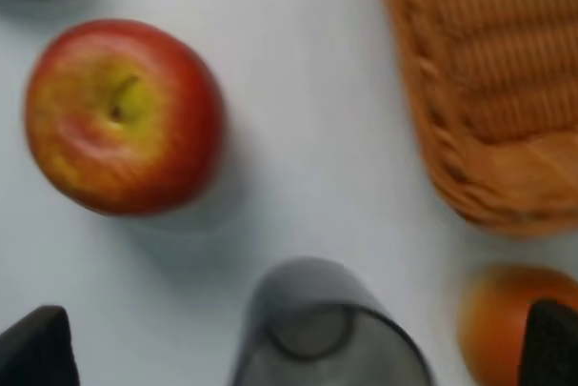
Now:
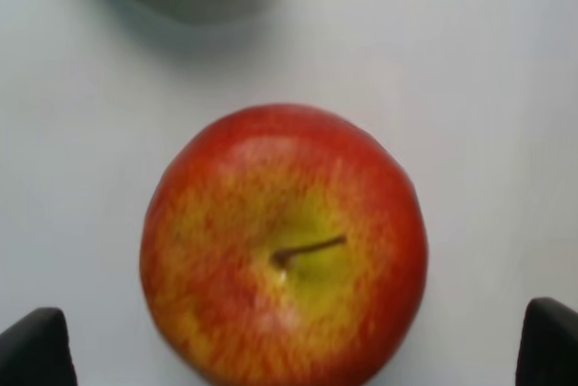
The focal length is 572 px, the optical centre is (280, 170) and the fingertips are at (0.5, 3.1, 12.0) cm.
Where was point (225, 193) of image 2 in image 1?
[62, 75]
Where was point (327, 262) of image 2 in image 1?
[139, 103]
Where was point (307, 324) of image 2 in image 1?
[136, 145]
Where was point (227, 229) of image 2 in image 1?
[69, 97]
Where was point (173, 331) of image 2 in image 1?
[52, 170]
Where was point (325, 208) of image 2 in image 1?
[127, 69]
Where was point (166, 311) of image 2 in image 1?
[45, 160]
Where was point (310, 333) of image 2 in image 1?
[141, 150]
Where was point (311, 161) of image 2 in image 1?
[112, 43]
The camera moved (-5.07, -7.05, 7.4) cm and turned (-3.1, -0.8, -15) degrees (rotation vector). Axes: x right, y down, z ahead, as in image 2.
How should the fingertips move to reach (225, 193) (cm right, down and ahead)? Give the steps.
In image 1: (62, 75)
Lens distortion: small
With the camera's turn undone = (62, 75) rotated by (3.1, 0.8, 15) degrees = (104, -9)
Parallax in y = -9 − 193 = -202 px
Pixels from centre = -9 − 170 = -179 px
Depth = (focal length × move down − pixels from centre × move ahead) / parallax = (572 × (-7.05) − (-179) × 7.4) / (-202) = (-4032.6 − (-1324.6)) / (-202) = -2708 / (-202) = 13.4 cm
Right of the camera = (x − centre x) × depth / focal length = (225 − 280) × 13.4 / 572 = -1.3 cm
Down from the camera = (y − centre y) × depth / focal length = (193 − 170) × 13.4 / 572 = 0.5 cm
Offset = (right, down, depth) − fingertips = (-1.3, 0.5, 13.4) − (0.5, 3.1, 12.0) = (-1.8, -2.6, 1.4) cm
Between the fingers? no
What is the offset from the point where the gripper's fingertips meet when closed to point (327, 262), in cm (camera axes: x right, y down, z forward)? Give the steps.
In image 1: (139, 103)
Lens distortion: small
With the camera's turn undone = (139, 103) rotated by (3.1, 0.8, 15) degrees = (172, 38)
Parallax in y = 38 − 262 = -224 px
Pixels from centre = 38 − 170 = -132 px
Depth = (focal length × move down − pixels from centre × move ahead) / parallax = (572 × (-7.05) − (-132) × 7.4) / (-224) = (-4032.6 − (-976.8)) / (-224) = -3055.8 / (-224) = 13.6 cm
Right of the camera = (x − centre x) × depth / focal length = (327 − 280) × 13.6 / 572 = 1.1 cm
Down from the camera = (y − centre y) × depth / focal length = (262 − 170) × 13.6 / 572 = 2.2 cm
Offset = (right, down, depth) − fingertips = (1.1, 2.2, 13.6) − (0.5, 3.1, 12.0) = (0.6, -0.9, 1.6) cm
Between the fingers? no
